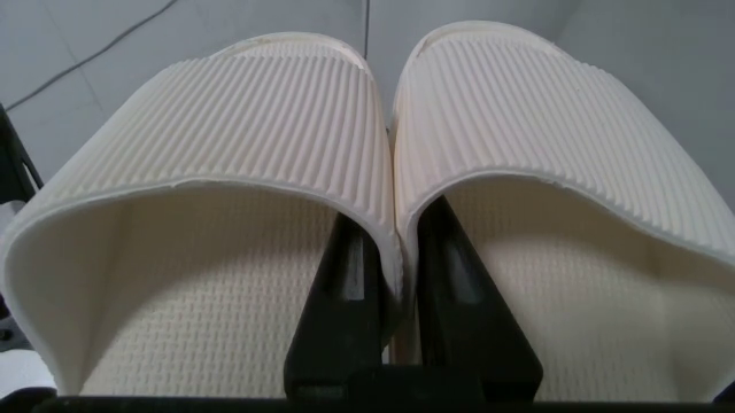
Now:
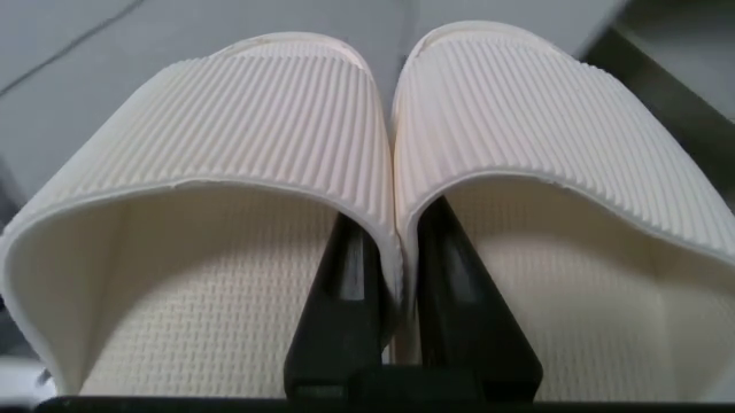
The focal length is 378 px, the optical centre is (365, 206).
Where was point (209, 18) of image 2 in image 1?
[182, 53]
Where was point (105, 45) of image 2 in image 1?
[76, 80]
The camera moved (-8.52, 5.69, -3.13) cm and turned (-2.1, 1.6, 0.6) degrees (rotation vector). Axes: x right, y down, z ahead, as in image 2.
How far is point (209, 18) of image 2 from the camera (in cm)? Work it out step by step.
In image 1: (182, 53)
Lens distortion: small
With the camera's turn undone = (182, 53) rotated by (2.1, -1.6, -0.6) degrees = (164, 36)
Disparity in x = 164 − 209 = -45 px
Pixels from centre = 164 − 365 = -201 px
Depth = (focal length × move right − pixels from centre × move ahead) ÷ disparity = (378 × (-8.52) − (-201) × (-3.13)) ÷ (-45) = (-3220.56 − 629.13) ÷ (-45) = -3849.69 ÷ (-45) = 85.5 cm
